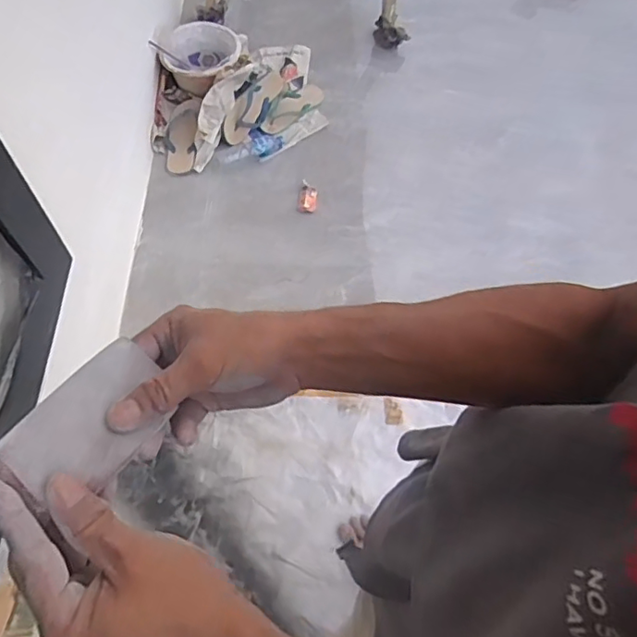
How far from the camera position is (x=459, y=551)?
1.305ft

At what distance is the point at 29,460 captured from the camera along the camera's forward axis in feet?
0.967

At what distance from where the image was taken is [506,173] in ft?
5.848

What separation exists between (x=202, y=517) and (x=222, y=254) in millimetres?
668

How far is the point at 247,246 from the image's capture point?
157.5 centimetres

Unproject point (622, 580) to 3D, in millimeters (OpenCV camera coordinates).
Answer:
(128, 108, 269)

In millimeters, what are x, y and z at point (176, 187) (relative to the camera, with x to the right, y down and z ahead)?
(-428, -400, 1631)

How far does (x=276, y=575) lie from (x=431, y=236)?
0.975 meters

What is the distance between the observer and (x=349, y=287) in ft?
5.306

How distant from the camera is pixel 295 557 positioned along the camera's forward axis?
131.1 centimetres

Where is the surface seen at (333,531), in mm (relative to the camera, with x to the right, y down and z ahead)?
(27, 458, 1350)

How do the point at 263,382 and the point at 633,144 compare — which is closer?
the point at 263,382

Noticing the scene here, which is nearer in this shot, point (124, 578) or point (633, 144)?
point (124, 578)

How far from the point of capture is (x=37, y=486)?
0.295m

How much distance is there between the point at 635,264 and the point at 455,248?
501 mm

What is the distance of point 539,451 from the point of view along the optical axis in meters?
0.339

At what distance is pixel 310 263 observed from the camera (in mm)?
1602

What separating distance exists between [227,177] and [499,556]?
1.445m

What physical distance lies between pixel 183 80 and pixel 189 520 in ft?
4.144

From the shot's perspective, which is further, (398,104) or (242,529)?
(398,104)

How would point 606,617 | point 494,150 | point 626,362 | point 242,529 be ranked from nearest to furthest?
point 606,617 < point 626,362 < point 242,529 < point 494,150

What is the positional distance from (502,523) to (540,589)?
1.51 inches

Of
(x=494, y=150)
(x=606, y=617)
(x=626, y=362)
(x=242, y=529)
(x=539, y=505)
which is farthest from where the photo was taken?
(x=494, y=150)
